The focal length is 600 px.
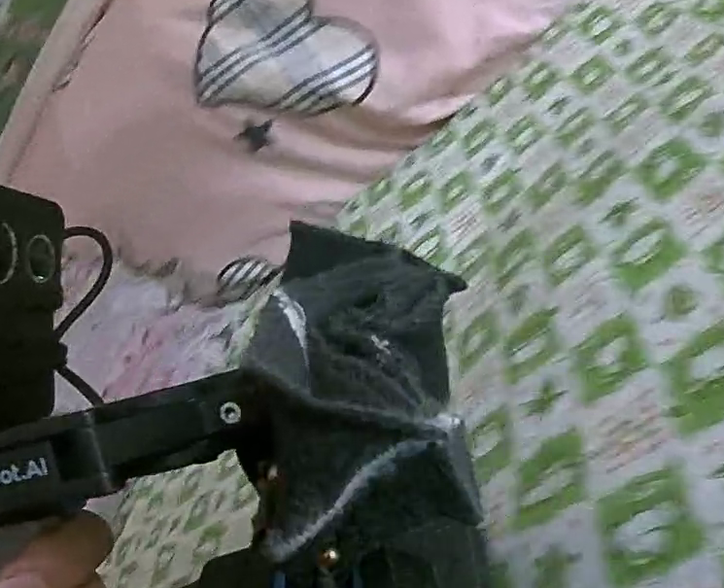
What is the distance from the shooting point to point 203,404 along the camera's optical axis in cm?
12.6

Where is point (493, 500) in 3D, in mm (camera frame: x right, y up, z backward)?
(63, -95, -263)

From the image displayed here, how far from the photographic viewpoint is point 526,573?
0.211 metres

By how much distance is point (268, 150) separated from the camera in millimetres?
650

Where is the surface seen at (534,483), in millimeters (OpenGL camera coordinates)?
(77, -82, -247)

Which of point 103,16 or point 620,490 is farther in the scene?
point 103,16

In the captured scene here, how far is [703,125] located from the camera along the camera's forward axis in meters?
0.300

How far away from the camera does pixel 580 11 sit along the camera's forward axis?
51.6 cm

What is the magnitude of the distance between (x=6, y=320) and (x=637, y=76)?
44.1 cm

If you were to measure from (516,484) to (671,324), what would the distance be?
10.1 cm

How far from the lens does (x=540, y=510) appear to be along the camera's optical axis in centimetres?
23.2

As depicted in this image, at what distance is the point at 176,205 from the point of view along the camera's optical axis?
2.339ft

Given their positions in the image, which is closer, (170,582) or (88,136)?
(170,582)

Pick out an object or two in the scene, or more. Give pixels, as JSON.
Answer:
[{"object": "pants", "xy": [368, 373]}]

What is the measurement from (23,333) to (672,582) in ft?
0.738

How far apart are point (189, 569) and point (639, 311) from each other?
0.412m

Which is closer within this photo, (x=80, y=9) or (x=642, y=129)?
(x=642, y=129)

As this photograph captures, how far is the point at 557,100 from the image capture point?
0.486 meters
